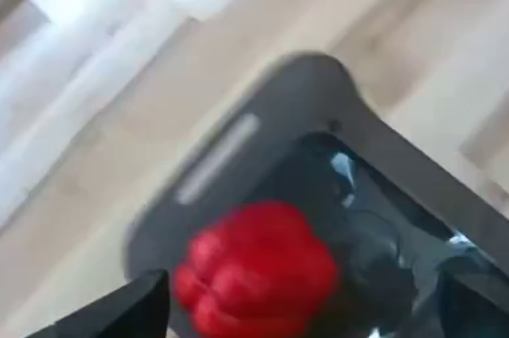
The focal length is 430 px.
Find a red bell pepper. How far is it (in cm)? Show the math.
Pixel: (256, 274)
Edge pixels: (192, 320), (319, 239)
Size in the image = sqrt((319 - 192)^2 + (320 - 239)^2) = 151 px
True size: about 7.2 cm
Depth = focal length * true size / size in the image = 430 * 7.2 / 151 = 20.5 cm
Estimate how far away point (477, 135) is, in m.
0.261
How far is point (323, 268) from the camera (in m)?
0.205
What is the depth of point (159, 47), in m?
0.295
